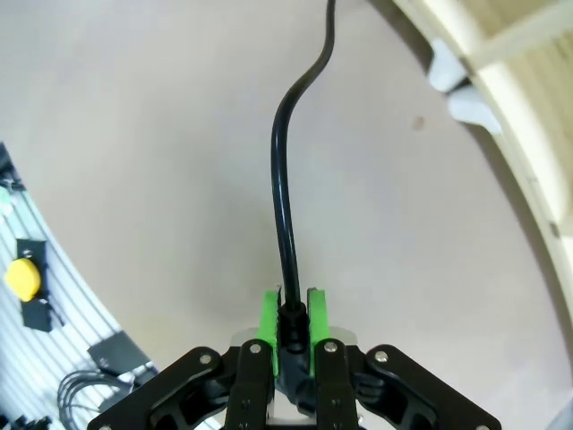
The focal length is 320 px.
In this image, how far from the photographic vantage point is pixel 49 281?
40.4cm

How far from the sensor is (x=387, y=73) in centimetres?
28.5

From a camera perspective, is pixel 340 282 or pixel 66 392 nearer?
pixel 340 282

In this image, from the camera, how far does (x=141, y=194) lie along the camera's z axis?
0.899 ft

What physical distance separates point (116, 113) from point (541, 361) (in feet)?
2.038

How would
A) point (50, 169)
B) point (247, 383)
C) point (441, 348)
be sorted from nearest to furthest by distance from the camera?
point (247, 383), point (50, 169), point (441, 348)

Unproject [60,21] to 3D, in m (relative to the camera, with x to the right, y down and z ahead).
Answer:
(-0.254, -0.225, 0.246)

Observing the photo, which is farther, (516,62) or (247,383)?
(516,62)

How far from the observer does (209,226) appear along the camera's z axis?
0.283 m

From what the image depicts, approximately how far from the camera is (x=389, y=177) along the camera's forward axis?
0.965 ft

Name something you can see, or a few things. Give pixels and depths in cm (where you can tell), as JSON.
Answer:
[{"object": "table", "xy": [161, 161], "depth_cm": 27.3}, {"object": "wooden shelf", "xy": [527, 135], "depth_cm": 23.3}, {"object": "cable", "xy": [284, 179]}]

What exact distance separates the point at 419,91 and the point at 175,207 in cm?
26.1

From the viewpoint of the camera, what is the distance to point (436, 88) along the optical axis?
29.0 cm

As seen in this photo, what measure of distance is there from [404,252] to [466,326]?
0.418ft

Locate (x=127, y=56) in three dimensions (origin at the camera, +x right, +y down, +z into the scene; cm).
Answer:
(-15.5, -16.2, 26.1)

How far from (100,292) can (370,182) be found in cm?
28.1

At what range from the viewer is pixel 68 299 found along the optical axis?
1.343ft

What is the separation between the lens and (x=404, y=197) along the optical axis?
11.70 inches
